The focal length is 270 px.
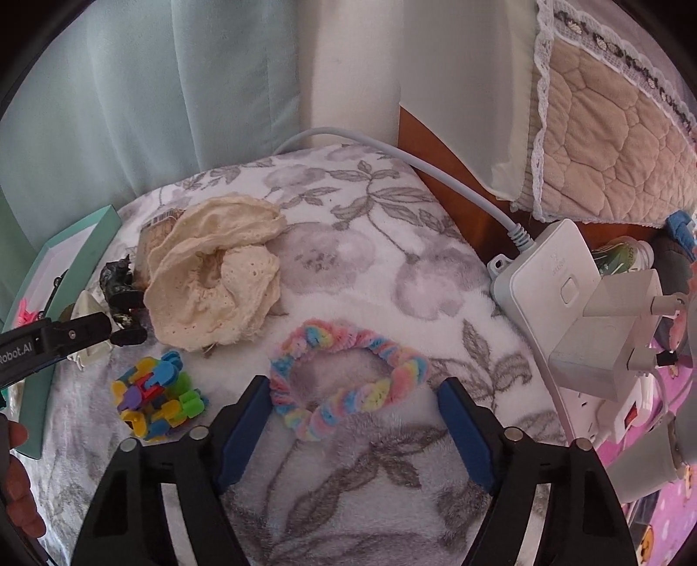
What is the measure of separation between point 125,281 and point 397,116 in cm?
33.1

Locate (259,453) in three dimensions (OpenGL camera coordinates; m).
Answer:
(-0.042, -0.066, -0.102)

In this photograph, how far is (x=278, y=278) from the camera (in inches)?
5.55

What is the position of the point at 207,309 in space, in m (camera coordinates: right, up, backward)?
(-0.080, -0.002, -0.132)

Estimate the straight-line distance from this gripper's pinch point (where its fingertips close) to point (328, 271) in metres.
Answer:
0.068

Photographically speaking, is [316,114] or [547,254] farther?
[316,114]

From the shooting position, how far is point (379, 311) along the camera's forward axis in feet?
0.472

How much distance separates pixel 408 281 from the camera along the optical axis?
15.5 cm

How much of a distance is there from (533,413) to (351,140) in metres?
0.323

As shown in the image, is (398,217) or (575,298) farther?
(398,217)

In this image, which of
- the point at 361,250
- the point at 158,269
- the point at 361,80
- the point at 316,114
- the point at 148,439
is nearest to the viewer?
the point at 148,439

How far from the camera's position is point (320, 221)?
190 millimetres

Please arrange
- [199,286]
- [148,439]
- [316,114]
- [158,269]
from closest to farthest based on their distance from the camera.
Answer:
[148,439]
[158,269]
[199,286]
[316,114]

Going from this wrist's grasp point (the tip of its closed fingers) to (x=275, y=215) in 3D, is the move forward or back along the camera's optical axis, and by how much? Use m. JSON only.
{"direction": "forward", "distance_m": 0.032}

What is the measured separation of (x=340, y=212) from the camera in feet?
0.641

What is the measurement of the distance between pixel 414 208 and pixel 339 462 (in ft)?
0.593

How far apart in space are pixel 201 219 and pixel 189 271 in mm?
31

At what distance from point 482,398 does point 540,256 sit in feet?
0.295

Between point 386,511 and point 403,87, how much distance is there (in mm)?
344

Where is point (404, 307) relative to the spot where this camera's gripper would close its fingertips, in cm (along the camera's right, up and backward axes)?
(2.7, 3.6, -1.6)

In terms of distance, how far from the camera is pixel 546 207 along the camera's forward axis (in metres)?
0.137

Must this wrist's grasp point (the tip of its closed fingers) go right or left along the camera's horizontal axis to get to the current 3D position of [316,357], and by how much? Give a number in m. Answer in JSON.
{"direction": "left", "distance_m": 0.019}

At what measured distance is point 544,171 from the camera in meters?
0.121

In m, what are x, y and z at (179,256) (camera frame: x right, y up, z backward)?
(-0.090, 0.026, -0.115)

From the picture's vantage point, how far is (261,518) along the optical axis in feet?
0.276

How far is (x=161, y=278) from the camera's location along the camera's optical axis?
11.4 centimetres

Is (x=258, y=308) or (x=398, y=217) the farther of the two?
(x=398, y=217)
